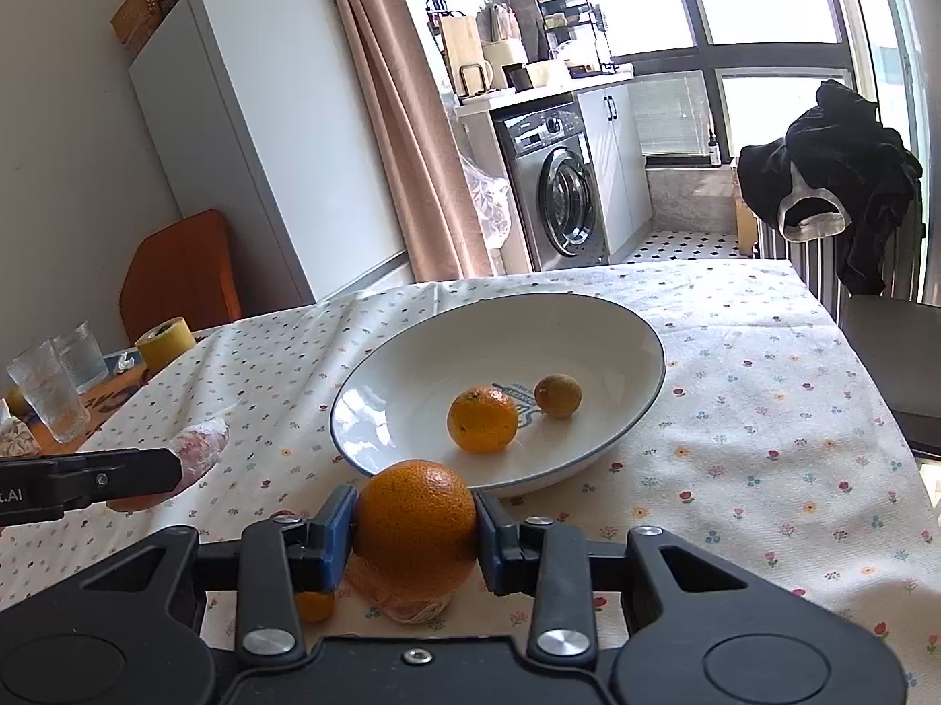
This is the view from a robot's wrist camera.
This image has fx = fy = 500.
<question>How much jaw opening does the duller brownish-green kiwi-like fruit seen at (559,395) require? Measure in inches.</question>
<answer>1.1 inches</answer>
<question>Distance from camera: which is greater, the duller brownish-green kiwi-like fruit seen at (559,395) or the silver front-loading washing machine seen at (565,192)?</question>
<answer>The silver front-loading washing machine</answer>
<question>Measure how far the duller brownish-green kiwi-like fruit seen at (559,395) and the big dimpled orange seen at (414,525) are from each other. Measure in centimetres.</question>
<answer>18.8 centimetres</answer>
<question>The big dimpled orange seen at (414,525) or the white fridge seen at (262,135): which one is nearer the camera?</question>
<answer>The big dimpled orange</answer>
